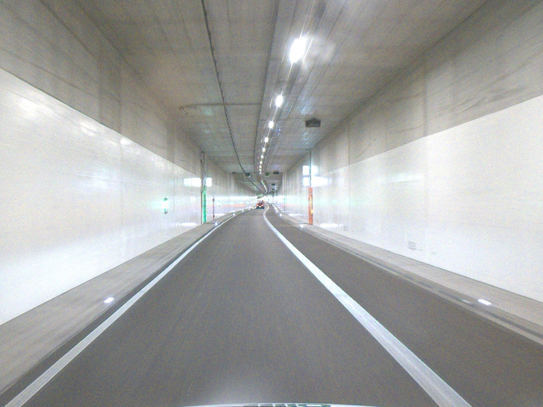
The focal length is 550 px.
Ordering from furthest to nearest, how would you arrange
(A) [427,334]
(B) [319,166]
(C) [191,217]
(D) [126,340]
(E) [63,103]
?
(B) [319,166] → (C) [191,217] → (E) [63,103] → (A) [427,334] → (D) [126,340]

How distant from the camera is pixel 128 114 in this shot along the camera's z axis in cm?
1408

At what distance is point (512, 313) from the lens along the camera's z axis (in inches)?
319

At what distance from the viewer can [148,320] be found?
733cm

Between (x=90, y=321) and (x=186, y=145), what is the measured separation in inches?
842

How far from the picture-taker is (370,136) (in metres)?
19.8

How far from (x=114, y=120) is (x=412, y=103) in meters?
7.76

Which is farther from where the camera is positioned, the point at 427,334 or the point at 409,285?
the point at 409,285

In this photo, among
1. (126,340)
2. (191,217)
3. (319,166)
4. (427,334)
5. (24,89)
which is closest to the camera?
(126,340)

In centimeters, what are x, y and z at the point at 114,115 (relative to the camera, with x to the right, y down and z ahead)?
(-362, -193, 1254)

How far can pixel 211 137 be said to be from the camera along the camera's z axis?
2955 centimetres

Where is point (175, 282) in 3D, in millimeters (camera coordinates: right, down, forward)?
(-1923, 1505, 10974)

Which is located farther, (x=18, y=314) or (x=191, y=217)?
(x=191, y=217)

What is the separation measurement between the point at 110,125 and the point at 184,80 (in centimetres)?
416

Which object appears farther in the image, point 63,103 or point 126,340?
point 63,103

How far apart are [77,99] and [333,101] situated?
37.6 ft

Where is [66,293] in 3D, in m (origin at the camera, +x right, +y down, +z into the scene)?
(-3.39, 1.42, 9.00)

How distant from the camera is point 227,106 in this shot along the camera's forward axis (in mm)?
20145

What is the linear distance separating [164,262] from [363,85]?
26.0 feet

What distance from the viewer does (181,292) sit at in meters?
9.56

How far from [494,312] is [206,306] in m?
4.28

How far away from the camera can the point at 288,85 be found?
16.8 metres

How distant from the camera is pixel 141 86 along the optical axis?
1582 cm
